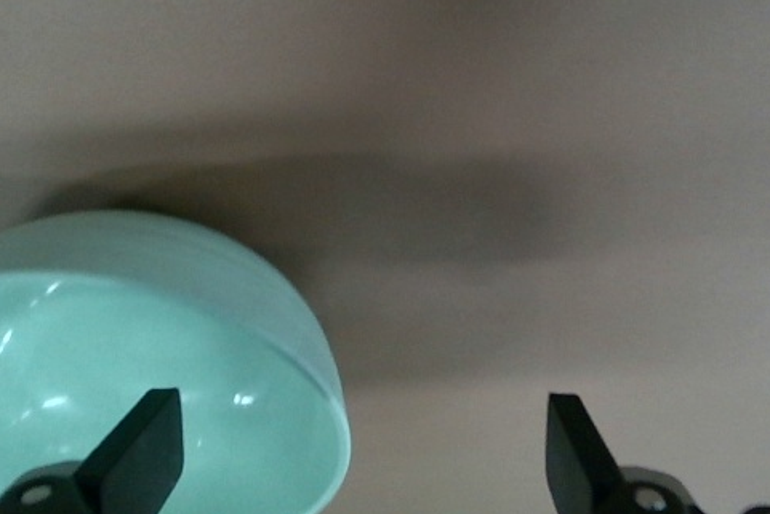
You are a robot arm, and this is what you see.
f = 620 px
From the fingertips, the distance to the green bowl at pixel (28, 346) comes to 12 cm.
